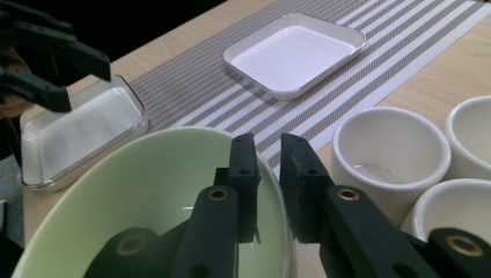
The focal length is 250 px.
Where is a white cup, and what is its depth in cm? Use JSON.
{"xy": [390, 155], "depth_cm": 19.3}
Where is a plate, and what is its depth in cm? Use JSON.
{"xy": [288, 55], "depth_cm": 35.0}
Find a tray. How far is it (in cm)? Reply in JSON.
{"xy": [67, 139], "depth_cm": 33.4}
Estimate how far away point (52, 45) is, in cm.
23.1
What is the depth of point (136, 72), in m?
0.423
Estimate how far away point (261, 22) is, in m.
0.435
